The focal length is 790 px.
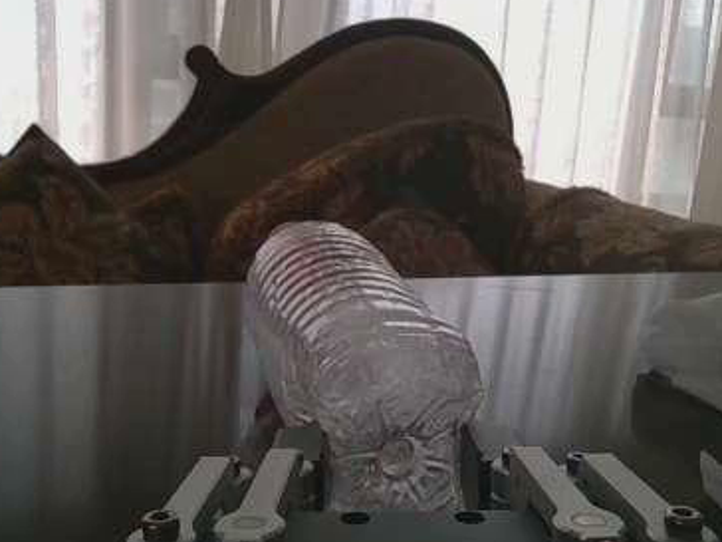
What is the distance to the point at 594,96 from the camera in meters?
2.776

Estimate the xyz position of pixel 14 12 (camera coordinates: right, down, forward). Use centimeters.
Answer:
(-89.2, -66.7, 197.9)

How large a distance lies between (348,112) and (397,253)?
1.344 feet

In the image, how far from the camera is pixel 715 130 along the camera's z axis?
2.351 meters

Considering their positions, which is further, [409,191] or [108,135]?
[108,135]

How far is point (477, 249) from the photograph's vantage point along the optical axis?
5.068ft

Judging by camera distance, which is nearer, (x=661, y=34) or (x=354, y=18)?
(x=354, y=18)

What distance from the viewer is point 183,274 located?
1.418 meters

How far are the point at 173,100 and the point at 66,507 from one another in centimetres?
207.5

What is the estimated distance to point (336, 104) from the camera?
5.559 ft

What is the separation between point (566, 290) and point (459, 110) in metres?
1.271

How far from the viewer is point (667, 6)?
283.1cm

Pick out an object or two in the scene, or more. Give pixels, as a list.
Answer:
- bottle (360, 342)

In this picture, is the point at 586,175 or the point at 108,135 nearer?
the point at 108,135

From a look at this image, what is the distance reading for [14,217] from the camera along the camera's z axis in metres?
1.238

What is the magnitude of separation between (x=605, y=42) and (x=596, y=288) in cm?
243.1

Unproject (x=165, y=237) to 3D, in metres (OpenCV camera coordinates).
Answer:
(-0.365, -0.065, 1.452)

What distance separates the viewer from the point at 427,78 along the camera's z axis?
1.751 m
